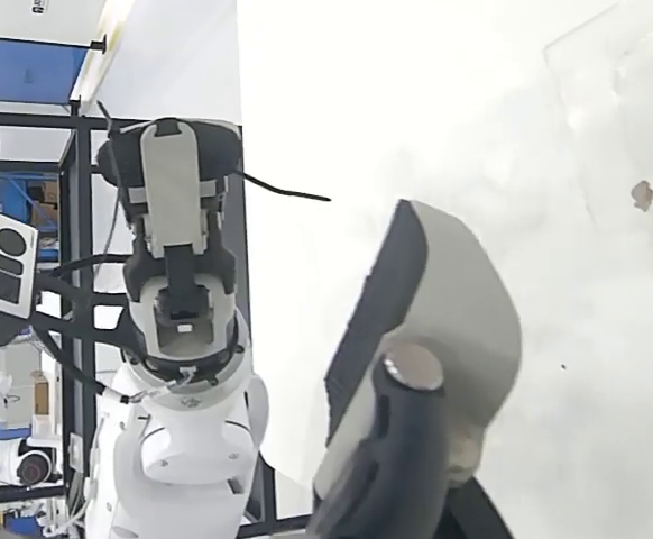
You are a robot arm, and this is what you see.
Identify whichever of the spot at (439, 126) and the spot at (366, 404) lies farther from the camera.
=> spot at (439, 126)
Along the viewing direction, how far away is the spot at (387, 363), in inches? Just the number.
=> 3.4
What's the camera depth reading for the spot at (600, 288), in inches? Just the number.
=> 12.5
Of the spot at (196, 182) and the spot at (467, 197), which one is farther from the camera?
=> spot at (467, 197)
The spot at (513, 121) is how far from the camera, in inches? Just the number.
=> 13.8
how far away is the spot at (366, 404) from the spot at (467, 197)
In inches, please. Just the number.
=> 12.6
